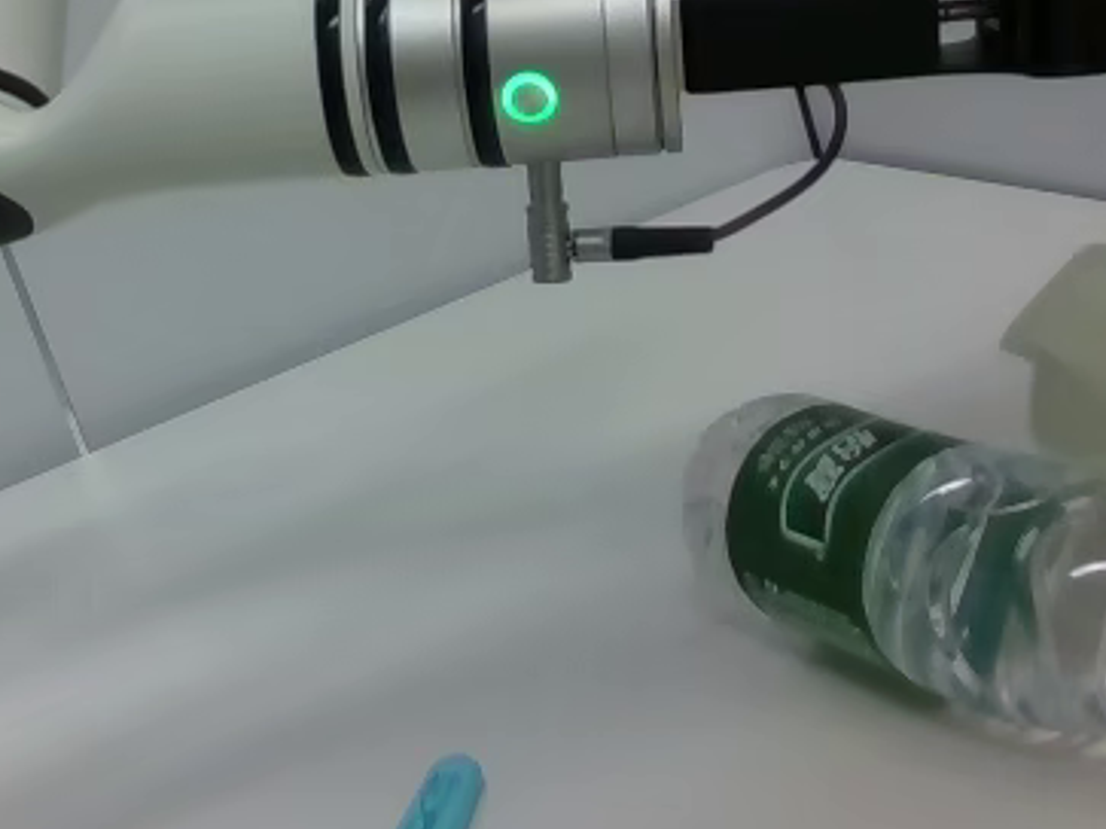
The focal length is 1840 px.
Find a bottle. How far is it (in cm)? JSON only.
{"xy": [985, 571], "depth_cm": 40.2}
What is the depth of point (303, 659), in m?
0.575
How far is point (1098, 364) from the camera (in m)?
0.493
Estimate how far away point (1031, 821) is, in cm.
39.2
